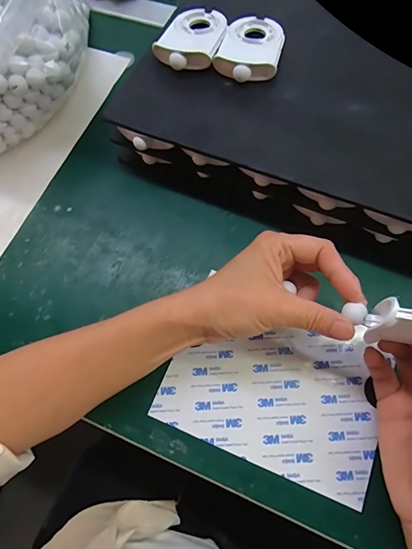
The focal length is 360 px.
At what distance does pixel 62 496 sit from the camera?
48.9cm

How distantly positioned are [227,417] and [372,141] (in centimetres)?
26.3

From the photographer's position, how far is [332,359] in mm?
304

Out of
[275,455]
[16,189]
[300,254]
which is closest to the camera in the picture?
[300,254]

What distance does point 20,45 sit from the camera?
1.050 feet

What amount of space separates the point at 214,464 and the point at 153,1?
0.591 metres

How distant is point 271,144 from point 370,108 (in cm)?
9.9

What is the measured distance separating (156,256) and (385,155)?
0.220 meters

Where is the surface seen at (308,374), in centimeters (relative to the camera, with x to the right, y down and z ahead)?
(8.5, 8.3, 30.0)

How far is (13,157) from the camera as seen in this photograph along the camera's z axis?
0.399 m

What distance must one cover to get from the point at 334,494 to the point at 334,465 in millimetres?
19

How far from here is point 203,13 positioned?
0.374 m

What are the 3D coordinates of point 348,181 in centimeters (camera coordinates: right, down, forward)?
(11.8, -7.7, 29.9)

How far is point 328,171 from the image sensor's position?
302mm

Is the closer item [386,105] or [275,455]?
[275,455]

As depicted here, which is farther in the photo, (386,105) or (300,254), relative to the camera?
(386,105)

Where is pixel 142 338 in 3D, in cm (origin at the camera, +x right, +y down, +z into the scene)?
(-4.5, 4.5, 25.5)

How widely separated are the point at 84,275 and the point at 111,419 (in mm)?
134

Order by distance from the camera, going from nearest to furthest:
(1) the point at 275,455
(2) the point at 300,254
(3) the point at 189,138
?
(2) the point at 300,254
(1) the point at 275,455
(3) the point at 189,138

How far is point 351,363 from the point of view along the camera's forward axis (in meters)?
0.302

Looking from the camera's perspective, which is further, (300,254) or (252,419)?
(252,419)

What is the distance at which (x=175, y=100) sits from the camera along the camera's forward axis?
1.110ft

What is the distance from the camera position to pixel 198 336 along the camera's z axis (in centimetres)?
26.1
